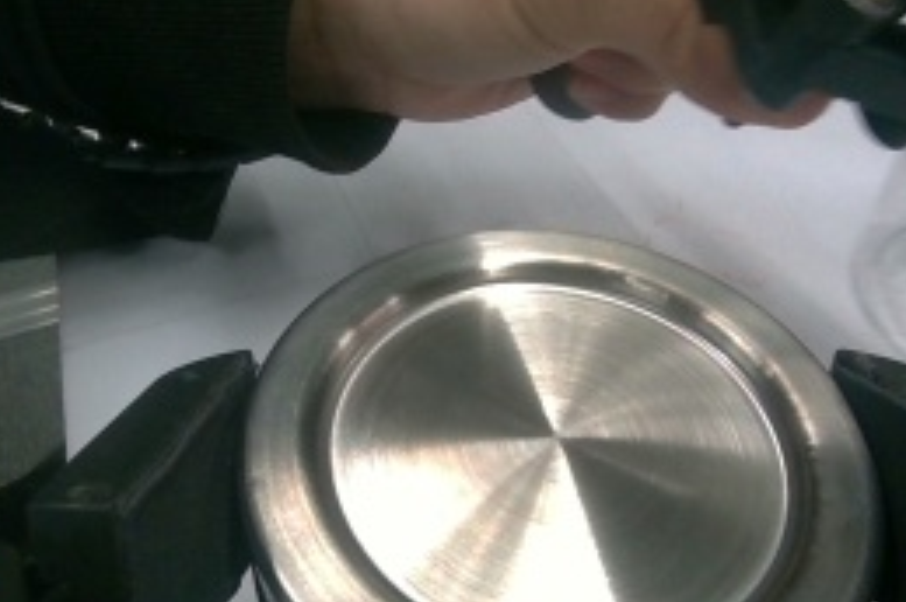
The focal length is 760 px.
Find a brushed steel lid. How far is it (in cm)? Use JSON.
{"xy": [561, 488], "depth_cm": 7.8}
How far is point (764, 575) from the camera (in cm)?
7.2
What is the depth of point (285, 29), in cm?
18.3
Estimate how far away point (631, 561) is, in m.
0.073
